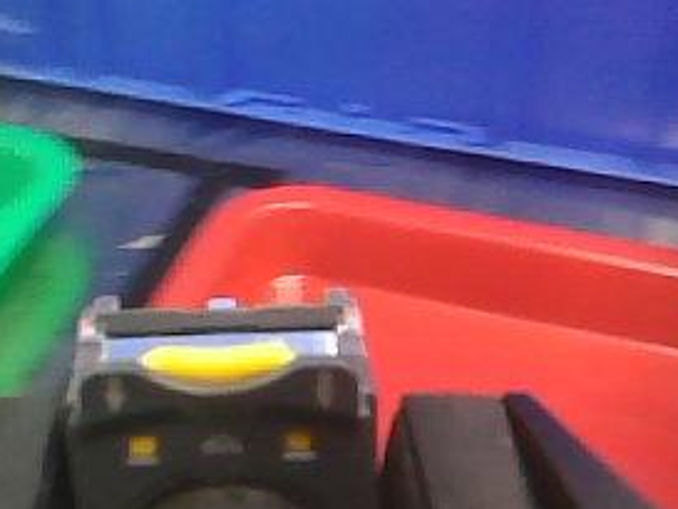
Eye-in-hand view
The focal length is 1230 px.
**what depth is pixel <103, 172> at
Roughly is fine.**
Roughly 56 cm.

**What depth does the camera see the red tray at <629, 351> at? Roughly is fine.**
Roughly 46 cm.

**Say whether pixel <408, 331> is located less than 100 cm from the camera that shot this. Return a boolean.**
True

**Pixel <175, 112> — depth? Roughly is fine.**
Roughly 60 cm.

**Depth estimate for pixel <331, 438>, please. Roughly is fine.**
Roughly 11 cm.

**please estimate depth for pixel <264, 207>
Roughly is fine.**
Roughly 48 cm.

